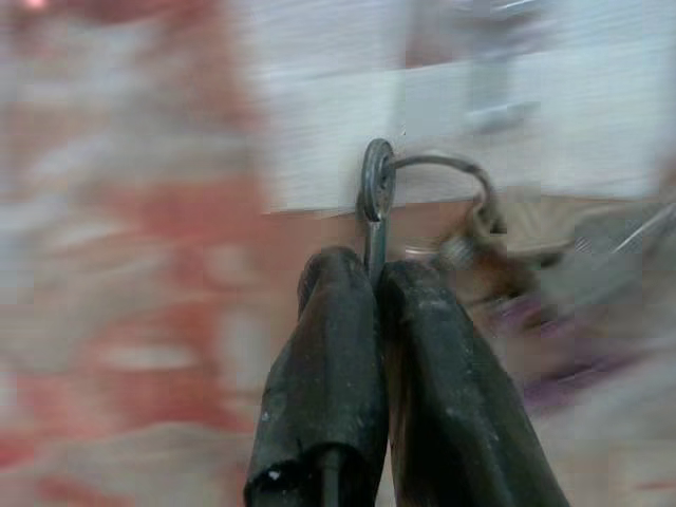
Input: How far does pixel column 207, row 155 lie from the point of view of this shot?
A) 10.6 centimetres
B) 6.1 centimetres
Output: A
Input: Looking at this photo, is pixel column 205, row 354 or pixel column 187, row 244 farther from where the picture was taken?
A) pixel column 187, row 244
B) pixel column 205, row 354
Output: B
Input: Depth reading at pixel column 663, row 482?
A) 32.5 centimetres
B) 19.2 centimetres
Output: B
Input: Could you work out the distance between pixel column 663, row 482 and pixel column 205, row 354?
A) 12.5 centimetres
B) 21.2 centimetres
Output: B
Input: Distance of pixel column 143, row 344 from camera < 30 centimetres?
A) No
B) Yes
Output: B
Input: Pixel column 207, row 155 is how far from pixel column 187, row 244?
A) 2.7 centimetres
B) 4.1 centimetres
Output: A
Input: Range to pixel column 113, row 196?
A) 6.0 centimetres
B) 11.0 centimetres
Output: B
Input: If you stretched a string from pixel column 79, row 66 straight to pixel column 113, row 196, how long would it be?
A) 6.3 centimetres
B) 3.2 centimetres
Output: B
